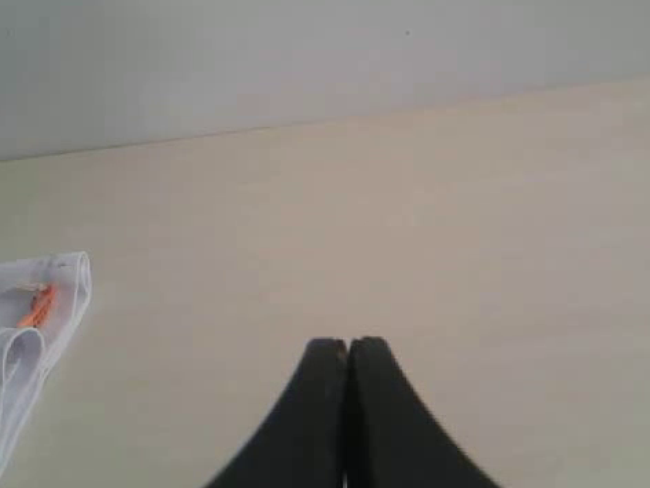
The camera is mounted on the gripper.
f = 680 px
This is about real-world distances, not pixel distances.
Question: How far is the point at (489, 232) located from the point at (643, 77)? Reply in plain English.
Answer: approx 31 cm

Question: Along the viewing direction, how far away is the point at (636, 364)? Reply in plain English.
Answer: The point at (636, 364) sits about 37 cm away.

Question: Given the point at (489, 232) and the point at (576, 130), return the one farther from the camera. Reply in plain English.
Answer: The point at (576, 130) is more distant.

